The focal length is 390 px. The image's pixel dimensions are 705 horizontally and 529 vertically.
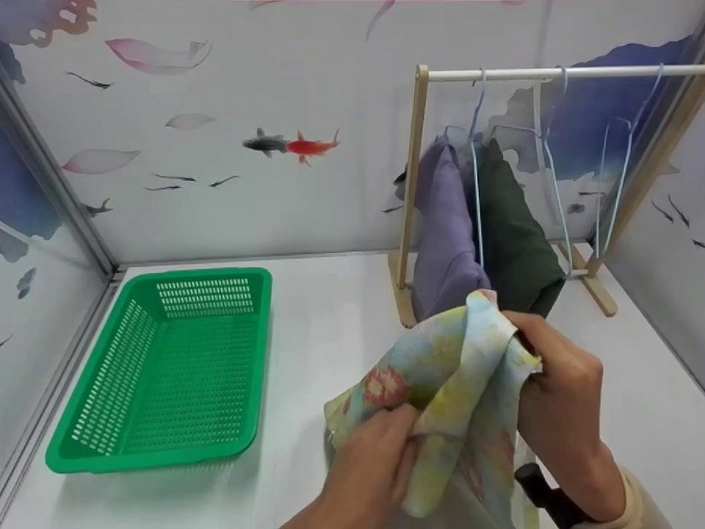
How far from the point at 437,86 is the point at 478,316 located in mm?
594

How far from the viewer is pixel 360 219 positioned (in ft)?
3.034

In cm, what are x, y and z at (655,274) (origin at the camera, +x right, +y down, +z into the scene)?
(65.2, 2.1, 81.2)

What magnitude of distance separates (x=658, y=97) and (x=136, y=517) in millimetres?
1155

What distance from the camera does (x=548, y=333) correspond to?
0.288 meters

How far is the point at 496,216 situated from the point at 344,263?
0.360 metres

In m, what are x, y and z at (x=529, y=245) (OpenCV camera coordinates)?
(0.280, -0.030, 0.605)

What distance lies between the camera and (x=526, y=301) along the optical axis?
59.2 cm

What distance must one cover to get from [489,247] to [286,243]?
49.2 centimetres

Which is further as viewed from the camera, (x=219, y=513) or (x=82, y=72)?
(x=82, y=72)

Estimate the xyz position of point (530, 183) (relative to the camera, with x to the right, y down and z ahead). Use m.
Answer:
(0.405, -0.183, 0.868)

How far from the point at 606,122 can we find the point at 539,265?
0.417 metres

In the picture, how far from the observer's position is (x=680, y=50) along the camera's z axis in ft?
2.264

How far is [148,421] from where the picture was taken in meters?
0.648

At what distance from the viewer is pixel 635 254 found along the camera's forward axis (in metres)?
0.872

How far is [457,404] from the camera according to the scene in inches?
12.38

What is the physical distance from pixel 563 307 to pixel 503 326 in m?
0.640

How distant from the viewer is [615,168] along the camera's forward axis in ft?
2.810

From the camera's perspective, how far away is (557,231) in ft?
3.191
